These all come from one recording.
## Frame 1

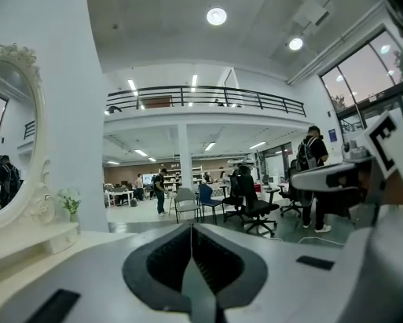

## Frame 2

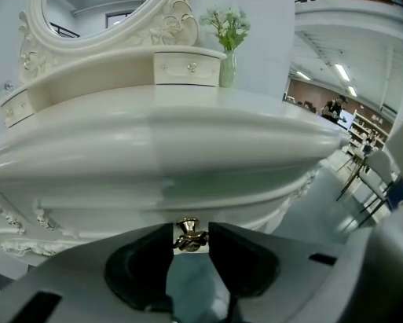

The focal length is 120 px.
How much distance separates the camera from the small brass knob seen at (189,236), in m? 0.09
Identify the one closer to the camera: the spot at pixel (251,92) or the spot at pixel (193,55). spot at pixel (193,55)
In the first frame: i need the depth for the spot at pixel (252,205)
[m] 1.75
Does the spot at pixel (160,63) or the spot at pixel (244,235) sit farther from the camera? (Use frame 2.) spot at pixel (160,63)
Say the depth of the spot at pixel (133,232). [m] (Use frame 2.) 0.06
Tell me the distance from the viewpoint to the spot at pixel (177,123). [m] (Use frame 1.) 2.85
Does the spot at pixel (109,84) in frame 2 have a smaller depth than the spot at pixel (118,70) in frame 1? Yes.
